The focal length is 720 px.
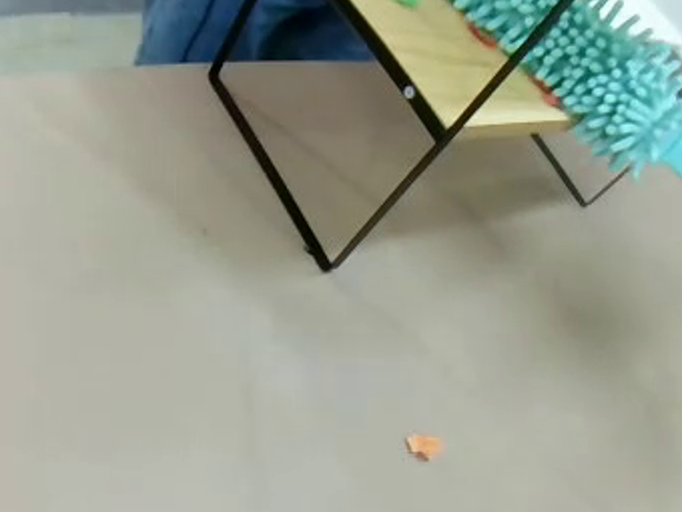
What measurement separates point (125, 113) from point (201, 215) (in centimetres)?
12.0

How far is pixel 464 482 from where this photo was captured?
1.928ft

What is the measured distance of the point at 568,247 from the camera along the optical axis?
886 millimetres

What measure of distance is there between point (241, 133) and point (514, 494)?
42.1 cm

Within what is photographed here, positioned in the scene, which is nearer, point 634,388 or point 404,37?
point 404,37

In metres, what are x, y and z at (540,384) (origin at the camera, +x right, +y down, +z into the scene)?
(0.203, 0.124, 0.705)

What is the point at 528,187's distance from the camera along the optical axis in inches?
36.41

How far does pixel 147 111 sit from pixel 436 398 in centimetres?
36.3

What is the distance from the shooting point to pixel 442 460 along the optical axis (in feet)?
1.922

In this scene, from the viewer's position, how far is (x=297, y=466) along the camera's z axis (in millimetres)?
491

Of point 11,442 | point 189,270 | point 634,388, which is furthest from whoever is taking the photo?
point 634,388

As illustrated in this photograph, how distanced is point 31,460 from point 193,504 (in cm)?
10.6

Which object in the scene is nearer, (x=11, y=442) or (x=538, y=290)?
(x=11, y=442)

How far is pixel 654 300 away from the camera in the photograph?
835 mm

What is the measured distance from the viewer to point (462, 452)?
607 mm

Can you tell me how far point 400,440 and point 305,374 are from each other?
3.80 inches

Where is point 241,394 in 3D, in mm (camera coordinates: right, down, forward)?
(-70, 97, 502)

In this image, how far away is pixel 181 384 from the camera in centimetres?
47.5

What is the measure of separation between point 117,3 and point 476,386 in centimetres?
183.2

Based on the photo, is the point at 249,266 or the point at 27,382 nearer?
the point at 27,382

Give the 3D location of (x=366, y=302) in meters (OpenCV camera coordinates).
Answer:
(0.023, 0.041, 0.658)

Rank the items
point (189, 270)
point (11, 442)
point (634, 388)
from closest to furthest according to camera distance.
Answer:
point (11, 442) → point (189, 270) → point (634, 388)

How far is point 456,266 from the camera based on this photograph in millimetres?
769
